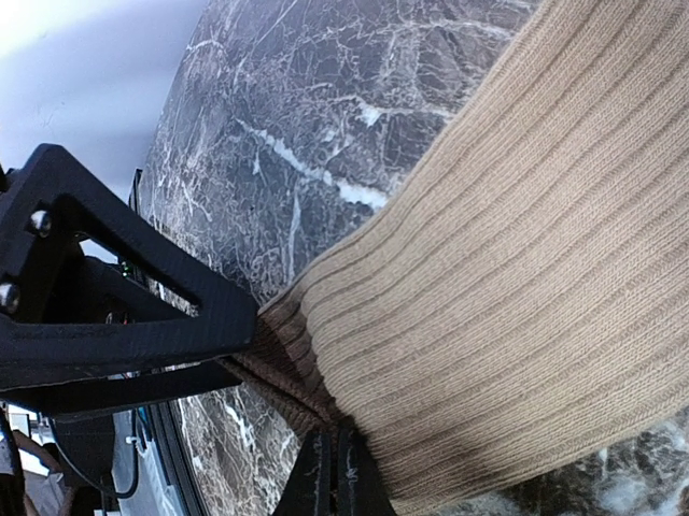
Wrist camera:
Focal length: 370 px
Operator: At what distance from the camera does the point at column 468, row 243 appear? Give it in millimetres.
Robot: Somewhere near 74 mm.
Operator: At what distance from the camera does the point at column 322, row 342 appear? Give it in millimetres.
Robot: Somewhere near 106 mm.
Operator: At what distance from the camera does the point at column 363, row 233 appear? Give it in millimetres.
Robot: Somewhere near 102 mm.
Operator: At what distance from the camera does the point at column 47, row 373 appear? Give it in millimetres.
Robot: Somewhere near 62 mm.
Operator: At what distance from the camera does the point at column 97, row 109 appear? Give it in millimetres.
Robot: Somewhere near 389 mm.
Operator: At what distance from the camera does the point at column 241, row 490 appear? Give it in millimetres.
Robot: Somewhere near 145 mm.
